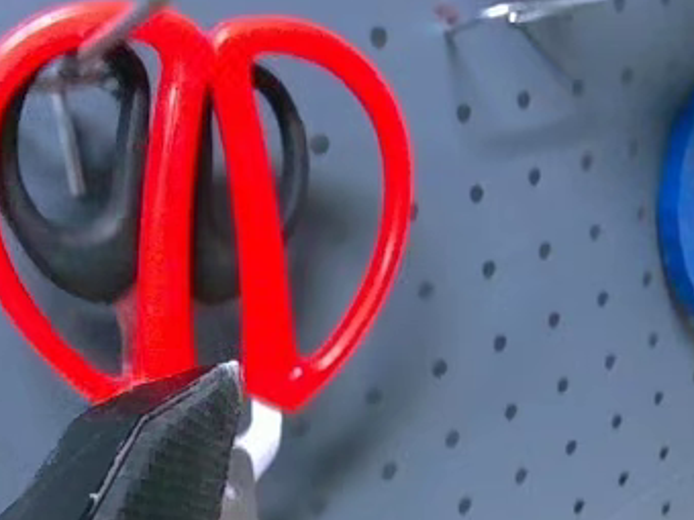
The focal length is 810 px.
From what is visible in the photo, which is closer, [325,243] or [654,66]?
[325,243]

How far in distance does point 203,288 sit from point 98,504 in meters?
0.102

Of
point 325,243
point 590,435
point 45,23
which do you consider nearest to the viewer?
point 45,23

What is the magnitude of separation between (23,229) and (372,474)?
0.126m

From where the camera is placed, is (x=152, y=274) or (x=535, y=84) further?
(x=535, y=84)

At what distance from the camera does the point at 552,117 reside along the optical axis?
0.259 metres

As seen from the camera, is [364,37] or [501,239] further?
[501,239]

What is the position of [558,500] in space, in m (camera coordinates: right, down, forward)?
(0.078, 0.089, 0.285)

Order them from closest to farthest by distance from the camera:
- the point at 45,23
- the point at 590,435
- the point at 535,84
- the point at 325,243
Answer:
the point at 45,23 → the point at 325,243 → the point at 535,84 → the point at 590,435

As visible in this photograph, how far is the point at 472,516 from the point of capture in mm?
265

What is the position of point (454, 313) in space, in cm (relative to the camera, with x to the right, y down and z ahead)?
(3.4, 1.7, 24.9)

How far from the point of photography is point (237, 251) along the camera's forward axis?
165 mm

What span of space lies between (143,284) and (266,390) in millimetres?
33

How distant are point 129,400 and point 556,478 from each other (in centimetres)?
22.8

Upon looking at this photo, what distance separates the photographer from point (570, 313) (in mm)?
274

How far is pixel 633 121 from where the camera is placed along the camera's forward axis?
277mm

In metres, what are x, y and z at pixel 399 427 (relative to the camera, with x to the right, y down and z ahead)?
(0.016, 0.052, 0.245)

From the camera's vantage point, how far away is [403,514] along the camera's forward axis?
0.251m

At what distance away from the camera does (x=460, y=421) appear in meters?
0.257

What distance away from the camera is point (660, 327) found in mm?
298

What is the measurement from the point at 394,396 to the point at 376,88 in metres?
0.104

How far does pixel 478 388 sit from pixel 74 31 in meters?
0.161

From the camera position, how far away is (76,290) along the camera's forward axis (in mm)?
168
